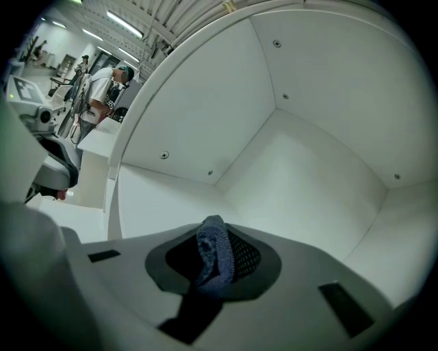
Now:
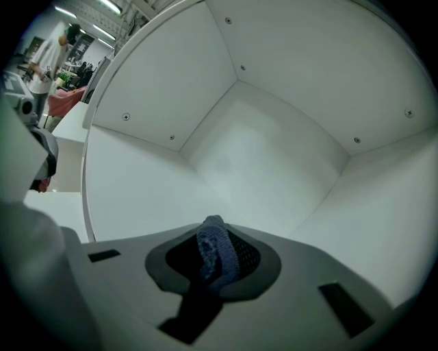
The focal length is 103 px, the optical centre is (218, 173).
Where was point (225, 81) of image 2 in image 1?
[264, 109]
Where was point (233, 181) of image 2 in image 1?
[275, 223]
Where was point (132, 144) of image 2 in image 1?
[170, 187]
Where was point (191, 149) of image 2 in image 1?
[228, 184]
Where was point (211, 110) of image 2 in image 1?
[249, 141]
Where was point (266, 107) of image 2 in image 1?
[310, 141]
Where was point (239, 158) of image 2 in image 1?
[283, 198]
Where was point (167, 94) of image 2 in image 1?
[209, 128]
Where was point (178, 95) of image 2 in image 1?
[220, 129]
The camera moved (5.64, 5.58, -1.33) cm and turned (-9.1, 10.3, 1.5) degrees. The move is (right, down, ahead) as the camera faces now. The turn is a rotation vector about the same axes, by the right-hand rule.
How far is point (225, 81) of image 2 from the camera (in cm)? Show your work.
In image 1: (264, 109)
Lens distortion: too large to triangulate
Depth by eye ≈ 23.9 cm
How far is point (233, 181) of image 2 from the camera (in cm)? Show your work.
In image 1: (275, 223)
Lens distortion: too large to triangulate
Depth by eye ≈ 25.5 cm
